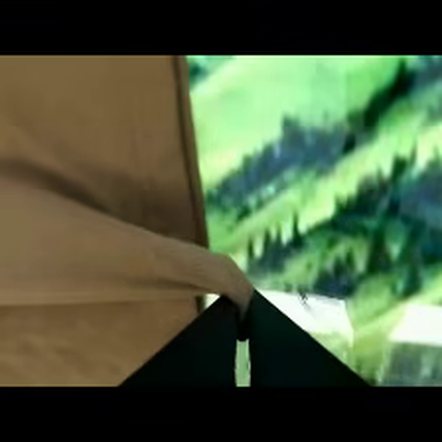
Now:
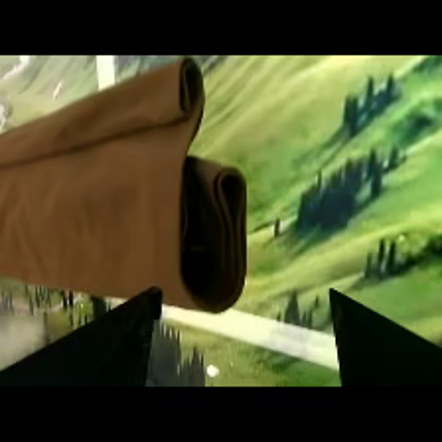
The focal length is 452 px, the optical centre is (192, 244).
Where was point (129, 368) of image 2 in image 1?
on the gripper
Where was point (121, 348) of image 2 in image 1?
on the gripper
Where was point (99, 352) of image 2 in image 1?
on the gripper
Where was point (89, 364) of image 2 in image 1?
on the gripper
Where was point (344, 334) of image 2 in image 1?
on the gripper
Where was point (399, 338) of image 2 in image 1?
on the gripper
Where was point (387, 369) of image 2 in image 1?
on the gripper
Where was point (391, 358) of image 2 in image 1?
on the gripper
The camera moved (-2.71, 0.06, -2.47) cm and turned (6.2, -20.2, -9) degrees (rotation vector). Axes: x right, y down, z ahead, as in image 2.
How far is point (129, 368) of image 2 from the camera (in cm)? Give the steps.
Match in image 1: it moves with the camera, so can't triangulate
Depth by eye ~ 13.8 cm
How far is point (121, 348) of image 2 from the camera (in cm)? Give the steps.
Match in image 1: it moves with the camera, so can't triangulate
Depth by eye ~ 12.8 cm
